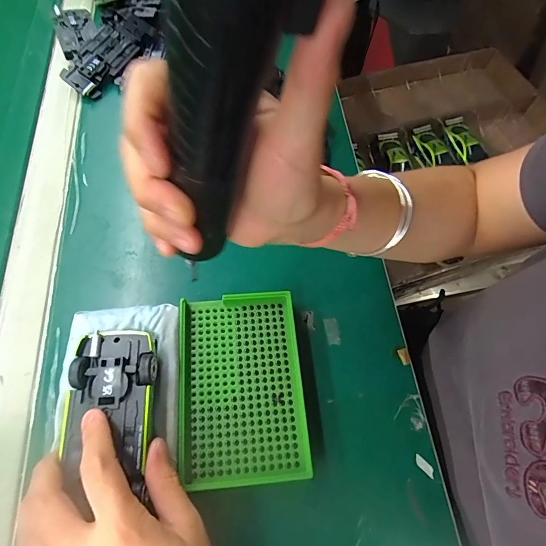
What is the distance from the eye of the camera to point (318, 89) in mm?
133

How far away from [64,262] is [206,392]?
0.180 metres

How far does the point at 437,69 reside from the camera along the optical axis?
793 millimetres

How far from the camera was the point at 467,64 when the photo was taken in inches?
31.83

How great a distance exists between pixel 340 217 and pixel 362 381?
15.5 centimetres

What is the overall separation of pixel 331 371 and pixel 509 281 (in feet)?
0.483

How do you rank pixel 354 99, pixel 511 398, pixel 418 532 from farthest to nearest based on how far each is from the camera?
pixel 354 99
pixel 418 532
pixel 511 398

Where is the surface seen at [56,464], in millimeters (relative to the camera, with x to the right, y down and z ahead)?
(-128, 113, 220)

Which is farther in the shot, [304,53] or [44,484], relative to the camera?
[44,484]

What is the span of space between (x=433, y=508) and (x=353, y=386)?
0.098 metres

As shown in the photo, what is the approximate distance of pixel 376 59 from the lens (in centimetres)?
104.0

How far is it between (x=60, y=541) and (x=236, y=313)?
177 millimetres

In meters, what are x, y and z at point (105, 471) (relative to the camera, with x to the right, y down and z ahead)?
(-0.089, 0.106, 0.199)

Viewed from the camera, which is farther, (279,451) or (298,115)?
(279,451)

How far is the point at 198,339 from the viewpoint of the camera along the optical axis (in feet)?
0.991

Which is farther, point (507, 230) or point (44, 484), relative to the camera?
point (507, 230)

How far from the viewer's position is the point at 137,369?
0.254 m

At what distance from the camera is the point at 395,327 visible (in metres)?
0.324

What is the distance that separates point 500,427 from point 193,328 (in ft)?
0.716

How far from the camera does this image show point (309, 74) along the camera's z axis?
12.9 cm

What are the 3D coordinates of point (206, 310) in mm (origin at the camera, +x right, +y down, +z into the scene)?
(-55, 31, 313)

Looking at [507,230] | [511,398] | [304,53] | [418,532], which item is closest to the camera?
[304,53]

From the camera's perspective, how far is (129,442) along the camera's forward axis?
0.233 m
